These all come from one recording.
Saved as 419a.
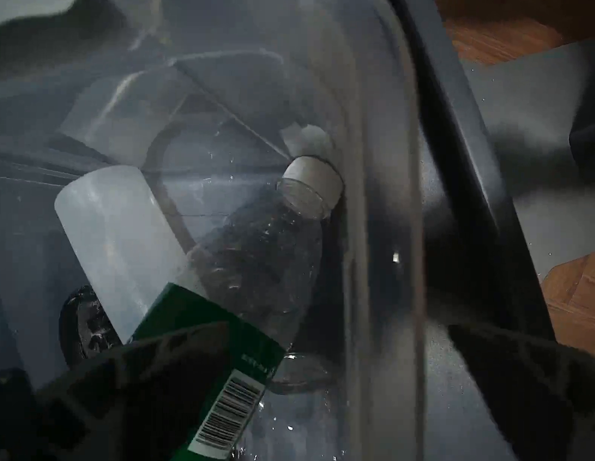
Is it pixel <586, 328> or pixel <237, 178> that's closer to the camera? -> pixel <237, 178>
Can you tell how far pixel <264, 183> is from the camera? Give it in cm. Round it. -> approx. 21cm
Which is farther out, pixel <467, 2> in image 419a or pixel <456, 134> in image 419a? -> pixel <467, 2> in image 419a
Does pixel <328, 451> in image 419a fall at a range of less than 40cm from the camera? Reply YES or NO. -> YES
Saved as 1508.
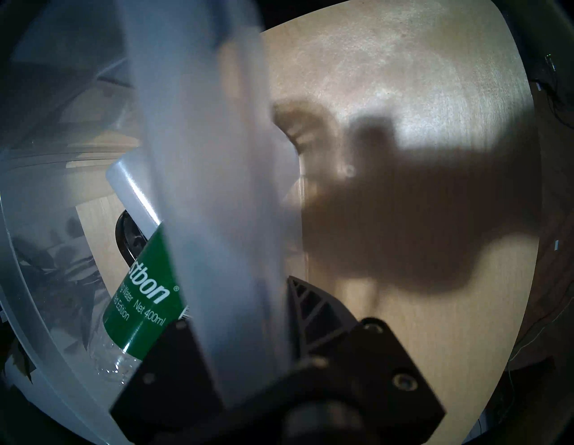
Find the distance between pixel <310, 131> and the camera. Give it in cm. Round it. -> approx. 16cm
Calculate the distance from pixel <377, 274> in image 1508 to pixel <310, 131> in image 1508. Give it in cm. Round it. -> approx. 13cm
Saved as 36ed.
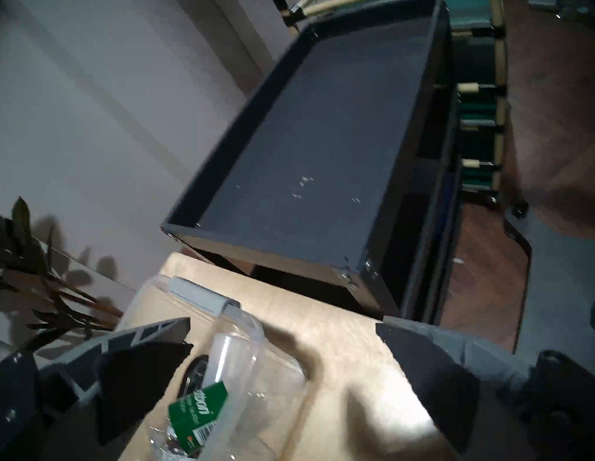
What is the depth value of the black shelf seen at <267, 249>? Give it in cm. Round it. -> approx. 32cm
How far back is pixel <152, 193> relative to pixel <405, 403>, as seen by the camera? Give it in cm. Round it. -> approx. 152cm
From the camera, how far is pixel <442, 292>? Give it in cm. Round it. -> approx. 95cm
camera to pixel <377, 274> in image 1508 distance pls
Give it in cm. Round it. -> approx. 18cm
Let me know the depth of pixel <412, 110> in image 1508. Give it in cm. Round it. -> approx. 13cm
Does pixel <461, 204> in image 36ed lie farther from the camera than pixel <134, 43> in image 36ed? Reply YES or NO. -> NO
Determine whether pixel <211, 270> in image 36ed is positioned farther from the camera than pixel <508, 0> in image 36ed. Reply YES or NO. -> NO
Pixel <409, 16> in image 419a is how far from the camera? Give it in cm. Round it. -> approx. 15cm
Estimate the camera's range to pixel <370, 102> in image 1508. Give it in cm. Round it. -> approx. 14cm
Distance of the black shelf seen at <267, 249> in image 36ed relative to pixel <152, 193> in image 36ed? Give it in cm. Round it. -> approx. 177cm
